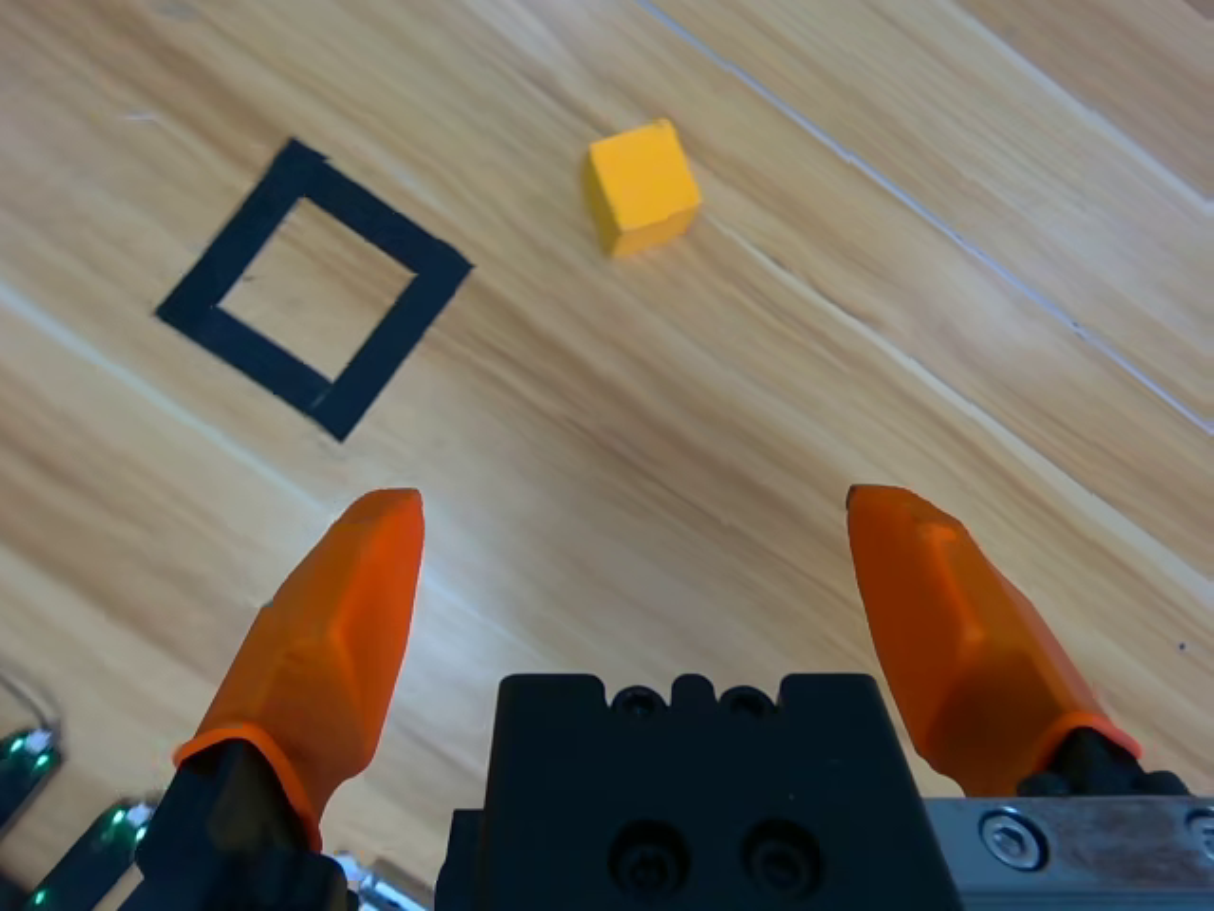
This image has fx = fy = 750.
1. Determine the physical width of the yellow cube at (640, 185).
Close to 0.05 m.
